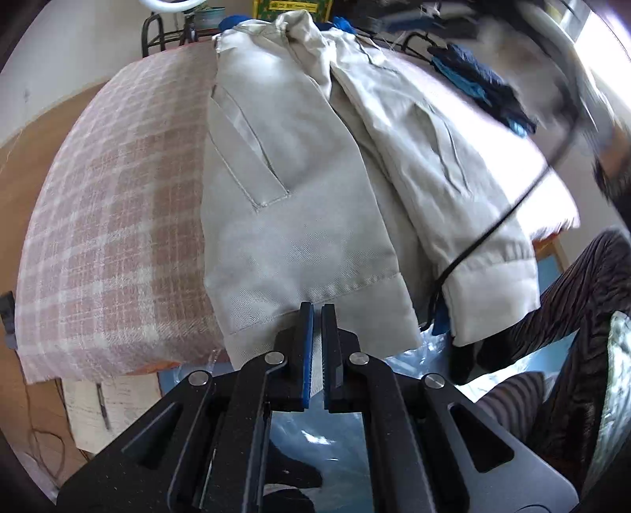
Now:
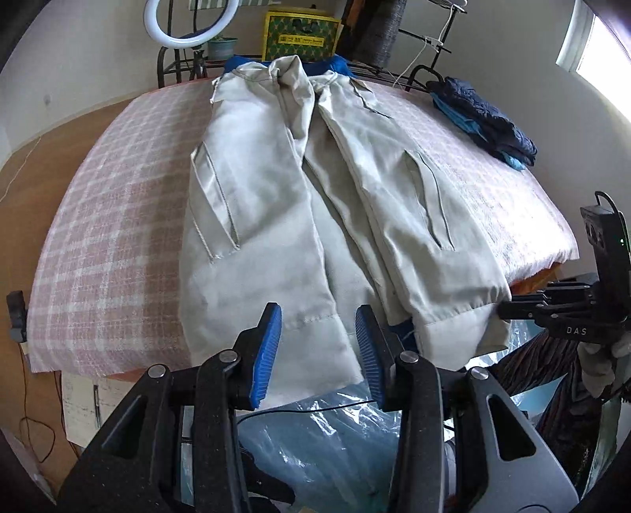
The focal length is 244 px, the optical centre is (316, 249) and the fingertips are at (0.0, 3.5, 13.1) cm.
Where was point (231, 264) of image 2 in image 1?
[282, 214]
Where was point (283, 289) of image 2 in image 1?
[343, 243]
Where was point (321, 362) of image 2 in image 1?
[382, 327]
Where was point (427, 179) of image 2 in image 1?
[439, 129]
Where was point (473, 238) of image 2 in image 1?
[490, 189]
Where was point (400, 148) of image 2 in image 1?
[409, 100]
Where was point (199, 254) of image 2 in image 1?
[236, 203]
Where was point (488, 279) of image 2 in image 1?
[512, 231]
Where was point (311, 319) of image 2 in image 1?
[373, 279]
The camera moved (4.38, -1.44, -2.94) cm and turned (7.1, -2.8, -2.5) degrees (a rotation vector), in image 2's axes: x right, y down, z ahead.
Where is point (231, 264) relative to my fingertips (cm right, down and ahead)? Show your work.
Same point in image 1: (282, 214)
Lens distortion: small
Without the rotation = (282, 214) rotated by (-7.1, 2.8, 2.5) degrees = (295, 243)
Parallax in x = 295 - 231 = 64 px
Pixels from centre = 295 - 316 = -21 px
Depth = (focal length × move right - pixels from centre × move ahead) / parallax = (244 × 4.38 - (-21) × (-2.94)) / 64 = (1068.72 - 61.74) / 64 = 1006.98 / 64 = 15.7 cm
Right of the camera ≈ -5.8 cm
Down from the camera ≈ 1.0 cm
From the fingertips = (right, down, depth) - fingertips = (-5.8, 1.0, 15.7) - (0.0, 3.5, 13.1) = (-5.8, -2.5, 2.6) cm
Between the fingers? no
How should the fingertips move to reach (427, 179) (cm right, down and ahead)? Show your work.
Same point in image 1: (439, 129)
Lens distortion: too large to triangulate
Estimated depth ≈ 25.6 cm
Right of the camera ≈ 13.0 cm
Down from the camera ≈ -8.2 cm
From the fingertips = (right, down, depth) - fingertips = (13.0, -8.2, 25.6) - (0.0, 3.5, 13.1) = (13.0, -11.7, 12.5) cm
Between the fingers? no
